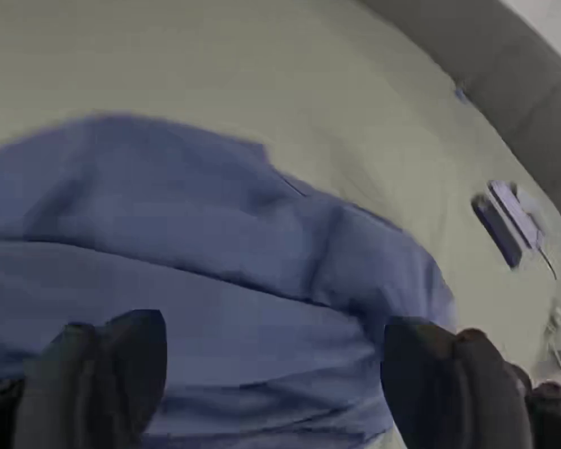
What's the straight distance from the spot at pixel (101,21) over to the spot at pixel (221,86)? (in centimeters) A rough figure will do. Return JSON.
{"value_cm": 22}
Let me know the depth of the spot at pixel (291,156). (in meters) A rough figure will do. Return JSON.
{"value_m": 0.37}
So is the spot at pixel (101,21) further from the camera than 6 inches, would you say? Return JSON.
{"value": true}
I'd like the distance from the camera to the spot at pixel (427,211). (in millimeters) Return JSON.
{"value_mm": 437}
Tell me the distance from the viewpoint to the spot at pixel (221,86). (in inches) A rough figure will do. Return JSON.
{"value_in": 15}
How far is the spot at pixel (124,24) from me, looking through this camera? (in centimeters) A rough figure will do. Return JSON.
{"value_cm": 37}
